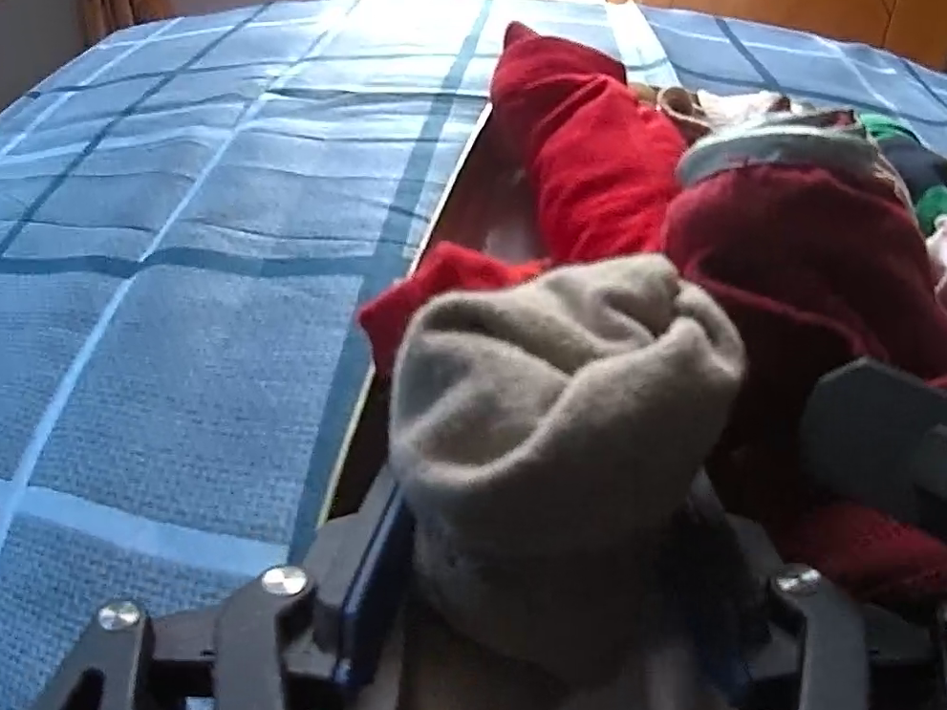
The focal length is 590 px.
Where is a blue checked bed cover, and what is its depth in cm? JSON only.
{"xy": [87, 377], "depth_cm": 14.9}
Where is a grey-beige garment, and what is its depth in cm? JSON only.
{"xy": [559, 412], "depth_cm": 6.9}
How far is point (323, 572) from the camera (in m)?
0.08
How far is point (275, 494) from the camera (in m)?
0.13
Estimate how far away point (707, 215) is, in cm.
11.2
